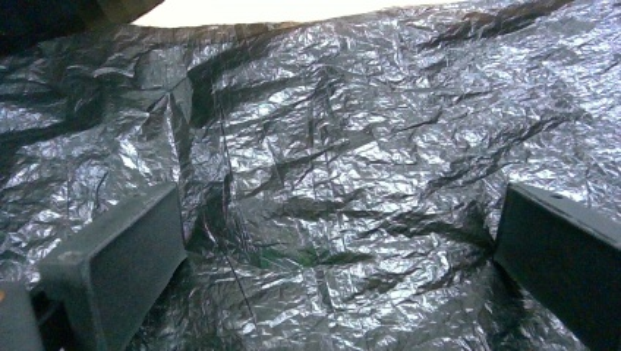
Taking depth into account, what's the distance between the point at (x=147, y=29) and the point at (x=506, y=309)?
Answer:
~16.5 cm
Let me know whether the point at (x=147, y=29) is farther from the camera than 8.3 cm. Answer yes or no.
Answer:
yes
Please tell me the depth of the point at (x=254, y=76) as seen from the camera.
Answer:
~12.6 cm
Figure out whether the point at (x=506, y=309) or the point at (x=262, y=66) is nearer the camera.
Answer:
the point at (x=506, y=309)
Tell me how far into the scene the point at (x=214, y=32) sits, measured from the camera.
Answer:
~13.7 cm
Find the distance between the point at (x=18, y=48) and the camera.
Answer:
~13.2 cm
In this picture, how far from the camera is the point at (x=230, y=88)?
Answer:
~12.3 cm
